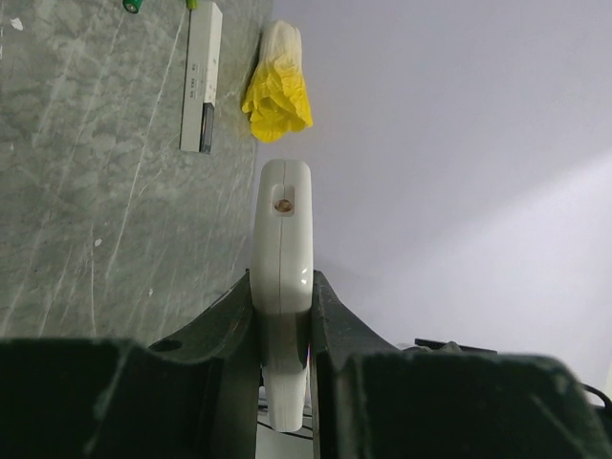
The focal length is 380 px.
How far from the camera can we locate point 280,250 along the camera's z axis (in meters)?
0.101

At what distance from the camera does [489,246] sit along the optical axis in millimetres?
810

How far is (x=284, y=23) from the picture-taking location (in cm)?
66.4

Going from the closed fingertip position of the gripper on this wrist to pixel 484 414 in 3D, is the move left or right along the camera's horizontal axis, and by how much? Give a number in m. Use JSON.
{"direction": "right", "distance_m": 0.021}

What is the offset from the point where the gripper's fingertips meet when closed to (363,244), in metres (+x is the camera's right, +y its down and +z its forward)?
(0.134, 0.009, 0.666)

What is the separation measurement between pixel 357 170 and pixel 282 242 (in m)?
0.716

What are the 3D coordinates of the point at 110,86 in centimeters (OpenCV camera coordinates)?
(-13.9, -10.4, 26.6)

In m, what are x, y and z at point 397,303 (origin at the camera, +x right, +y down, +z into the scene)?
(0.206, 0.159, 0.832)

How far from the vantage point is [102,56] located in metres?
0.252

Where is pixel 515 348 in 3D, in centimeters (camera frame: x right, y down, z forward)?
(48.2, 26.6, 84.6)

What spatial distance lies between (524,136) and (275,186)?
2.733 feet

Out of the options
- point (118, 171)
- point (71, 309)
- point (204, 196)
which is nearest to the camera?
point (71, 309)

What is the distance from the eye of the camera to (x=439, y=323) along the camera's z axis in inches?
32.99

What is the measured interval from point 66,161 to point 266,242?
0.637ft

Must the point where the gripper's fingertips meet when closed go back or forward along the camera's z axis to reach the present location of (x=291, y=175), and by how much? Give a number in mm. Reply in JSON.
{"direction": "back", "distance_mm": 33}

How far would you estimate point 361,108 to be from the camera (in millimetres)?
783

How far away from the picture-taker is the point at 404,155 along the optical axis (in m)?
0.790

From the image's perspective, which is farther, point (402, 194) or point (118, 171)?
point (402, 194)

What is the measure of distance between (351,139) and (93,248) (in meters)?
0.615

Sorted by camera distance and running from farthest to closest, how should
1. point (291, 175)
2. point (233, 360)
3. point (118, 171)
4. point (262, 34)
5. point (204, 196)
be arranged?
point (262, 34)
point (204, 196)
point (118, 171)
point (291, 175)
point (233, 360)

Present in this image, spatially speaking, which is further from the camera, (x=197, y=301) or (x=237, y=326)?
(x=197, y=301)

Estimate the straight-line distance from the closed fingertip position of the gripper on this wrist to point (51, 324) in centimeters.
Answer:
18.2

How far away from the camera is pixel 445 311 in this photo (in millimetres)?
833

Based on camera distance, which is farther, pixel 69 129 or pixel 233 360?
pixel 69 129

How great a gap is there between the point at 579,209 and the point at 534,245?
4.70 inches

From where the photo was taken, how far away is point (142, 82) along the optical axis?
30.6 cm

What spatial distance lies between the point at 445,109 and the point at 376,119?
0.144 m
